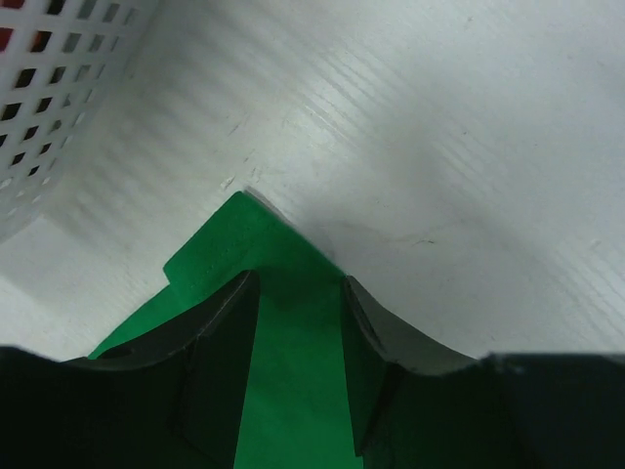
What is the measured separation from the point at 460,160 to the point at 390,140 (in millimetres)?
27

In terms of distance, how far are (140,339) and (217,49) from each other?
0.115 metres

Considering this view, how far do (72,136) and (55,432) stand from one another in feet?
0.474

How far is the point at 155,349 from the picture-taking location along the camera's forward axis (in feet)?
0.251

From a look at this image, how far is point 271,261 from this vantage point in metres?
0.163

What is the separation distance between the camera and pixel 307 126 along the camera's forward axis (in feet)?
0.487

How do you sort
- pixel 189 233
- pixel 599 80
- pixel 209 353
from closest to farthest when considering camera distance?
pixel 209 353, pixel 599 80, pixel 189 233

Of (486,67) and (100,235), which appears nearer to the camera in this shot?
(486,67)

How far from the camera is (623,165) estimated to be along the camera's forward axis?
0.131 m

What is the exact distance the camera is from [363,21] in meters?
0.135

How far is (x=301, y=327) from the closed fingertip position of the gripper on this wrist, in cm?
3.0

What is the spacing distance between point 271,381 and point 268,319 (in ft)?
0.107

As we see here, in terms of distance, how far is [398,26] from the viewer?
133 mm

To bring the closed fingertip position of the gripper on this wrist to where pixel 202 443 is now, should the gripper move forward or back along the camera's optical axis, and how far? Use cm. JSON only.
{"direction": "back", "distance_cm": 6.8}

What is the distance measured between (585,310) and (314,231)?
109 millimetres

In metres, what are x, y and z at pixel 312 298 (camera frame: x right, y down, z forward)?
(0.001, 0.025, 0.165)

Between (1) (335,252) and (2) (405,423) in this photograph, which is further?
(1) (335,252)

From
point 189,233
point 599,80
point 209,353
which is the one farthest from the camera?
point 189,233

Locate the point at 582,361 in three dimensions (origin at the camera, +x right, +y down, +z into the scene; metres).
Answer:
(0.024, 0.011, 0.033)

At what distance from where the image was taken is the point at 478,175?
141 millimetres

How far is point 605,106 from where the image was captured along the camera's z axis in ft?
0.417

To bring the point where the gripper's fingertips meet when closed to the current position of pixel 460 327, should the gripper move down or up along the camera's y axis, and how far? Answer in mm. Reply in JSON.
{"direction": "down", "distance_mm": 20}

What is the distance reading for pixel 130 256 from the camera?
0.181 metres

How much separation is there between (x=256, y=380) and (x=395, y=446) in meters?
0.128

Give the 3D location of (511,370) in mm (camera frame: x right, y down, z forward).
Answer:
(17, 11, 32)

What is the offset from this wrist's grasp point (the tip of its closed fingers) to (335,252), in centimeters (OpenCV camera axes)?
(1.5, -1.1, 1.0)

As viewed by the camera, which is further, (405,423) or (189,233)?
(189,233)
